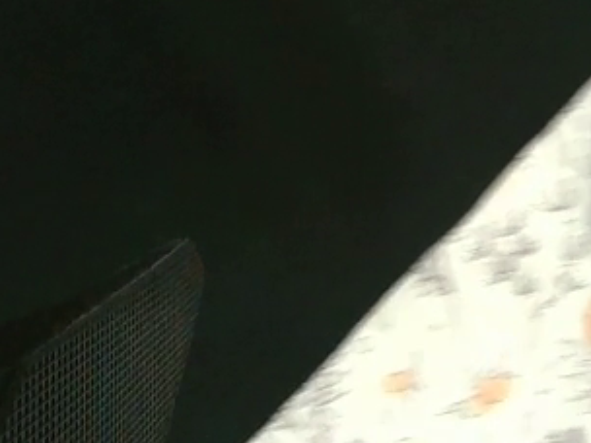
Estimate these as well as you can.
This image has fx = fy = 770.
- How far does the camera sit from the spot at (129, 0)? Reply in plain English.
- I'd estimate 23.2 cm.
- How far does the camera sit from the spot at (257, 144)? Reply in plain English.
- I'd estimate 25.4 cm.
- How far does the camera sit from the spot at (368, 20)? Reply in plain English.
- I'd estimate 24.8 cm.
